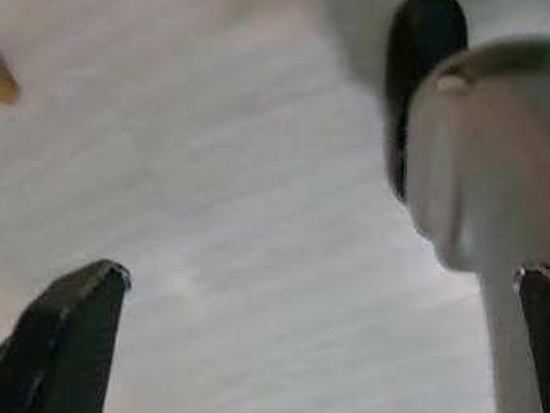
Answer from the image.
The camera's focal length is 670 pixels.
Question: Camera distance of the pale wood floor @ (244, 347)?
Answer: 68.3 centimetres

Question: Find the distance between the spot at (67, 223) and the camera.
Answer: 64.3 centimetres

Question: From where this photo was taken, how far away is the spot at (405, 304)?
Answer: 65.0 centimetres

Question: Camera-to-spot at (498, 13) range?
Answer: 53.9 centimetres

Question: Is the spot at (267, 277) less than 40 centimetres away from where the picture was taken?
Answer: No

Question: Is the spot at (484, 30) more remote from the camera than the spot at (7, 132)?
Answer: No

